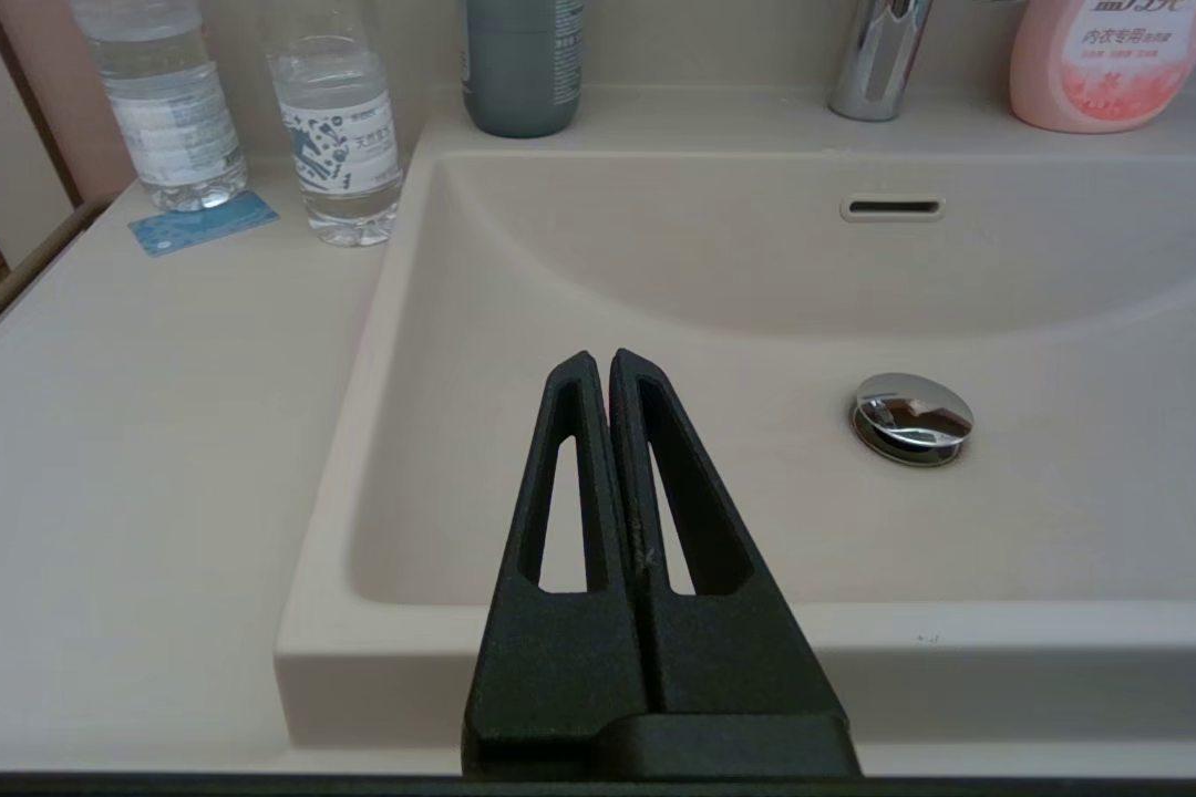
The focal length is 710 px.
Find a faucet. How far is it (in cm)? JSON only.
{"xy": [875, 68], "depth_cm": 45.8}
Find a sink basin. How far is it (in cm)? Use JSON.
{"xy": [1012, 582], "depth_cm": 34.9}
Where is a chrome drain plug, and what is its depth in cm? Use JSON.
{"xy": [915, 418], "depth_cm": 41.9}
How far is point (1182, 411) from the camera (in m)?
0.41
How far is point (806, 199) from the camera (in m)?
0.45
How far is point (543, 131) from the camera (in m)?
0.45
